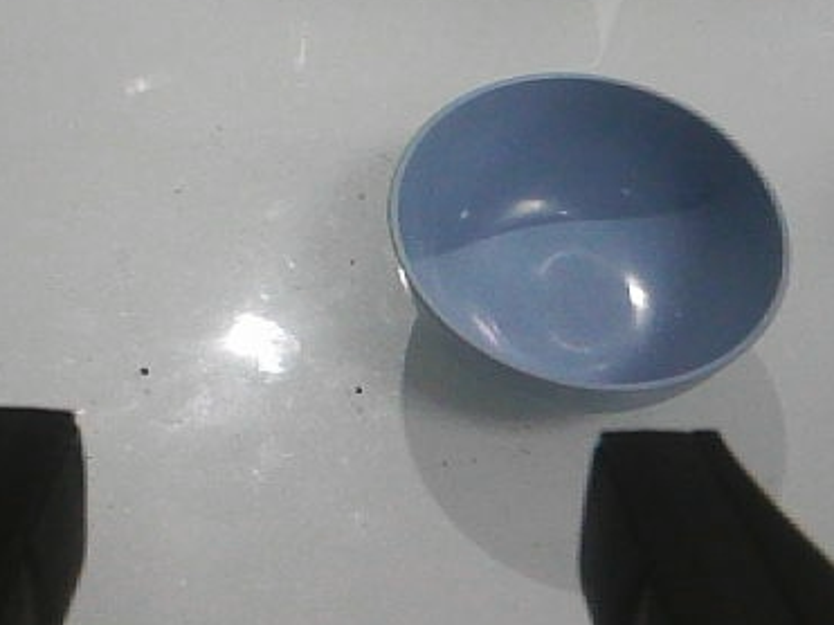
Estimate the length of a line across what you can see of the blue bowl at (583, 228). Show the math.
Actual span ≈ 13.3 cm
Edge pixels: (394, 179), (782, 286)
Apparent span = √((782 − 394)² + (286 − 179)²) = 402 px
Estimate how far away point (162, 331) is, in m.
0.41
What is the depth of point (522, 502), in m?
0.38
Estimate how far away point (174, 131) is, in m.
0.47
